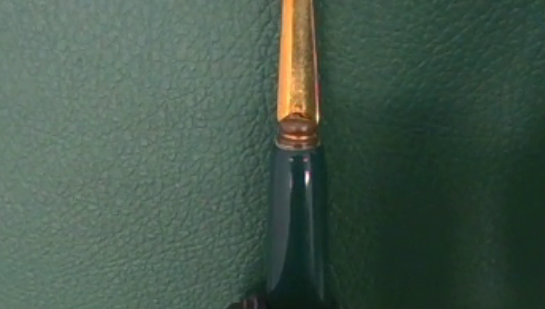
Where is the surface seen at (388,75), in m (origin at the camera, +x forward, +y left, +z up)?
(0.131, -0.022, 0.015)

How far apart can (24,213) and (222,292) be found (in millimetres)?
46

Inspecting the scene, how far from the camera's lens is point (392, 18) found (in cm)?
12.7

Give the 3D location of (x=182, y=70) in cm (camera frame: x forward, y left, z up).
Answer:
(13.6, 1.7, 1.6)

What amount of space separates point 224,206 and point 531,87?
65 mm

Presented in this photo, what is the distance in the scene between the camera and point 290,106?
13.2 cm

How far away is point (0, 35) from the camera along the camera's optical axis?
139 mm

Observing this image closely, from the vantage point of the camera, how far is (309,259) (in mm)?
137

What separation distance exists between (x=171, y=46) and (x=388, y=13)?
41 millimetres

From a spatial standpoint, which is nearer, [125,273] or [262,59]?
[262,59]

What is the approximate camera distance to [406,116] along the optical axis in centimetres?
13.3

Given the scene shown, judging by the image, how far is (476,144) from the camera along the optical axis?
0.13m

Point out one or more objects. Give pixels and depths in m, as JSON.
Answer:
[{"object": "utensil", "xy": [298, 46], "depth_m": 0.128}]

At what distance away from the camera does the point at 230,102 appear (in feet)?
0.45

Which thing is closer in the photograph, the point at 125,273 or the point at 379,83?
the point at 379,83

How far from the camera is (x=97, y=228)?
0.15 metres
